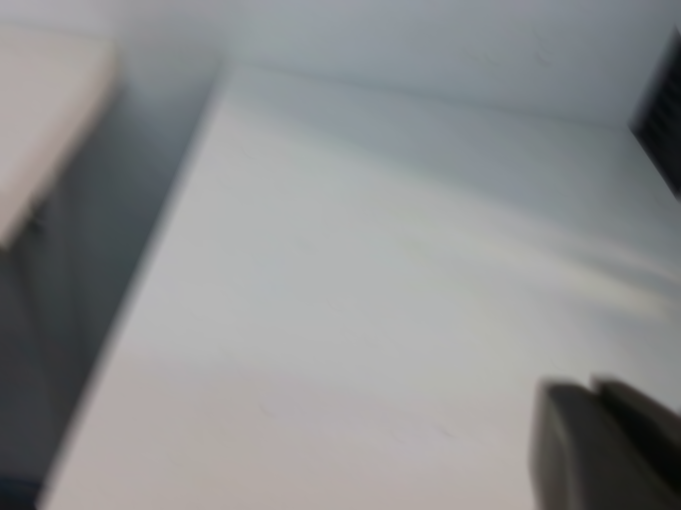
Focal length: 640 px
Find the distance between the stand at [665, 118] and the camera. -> 55.1 centimeters
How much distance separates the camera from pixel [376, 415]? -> 28.7 centimeters
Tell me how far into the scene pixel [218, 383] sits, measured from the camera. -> 28.7 centimeters
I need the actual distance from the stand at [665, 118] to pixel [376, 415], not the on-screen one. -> 41.8 centimeters
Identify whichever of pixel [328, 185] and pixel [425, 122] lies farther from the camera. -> Pixel [425, 122]
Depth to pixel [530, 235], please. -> 42.4 centimeters
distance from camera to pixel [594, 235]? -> 43.6 centimeters
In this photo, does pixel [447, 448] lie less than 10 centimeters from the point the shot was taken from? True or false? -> False
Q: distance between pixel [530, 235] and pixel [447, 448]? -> 19.2 centimeters
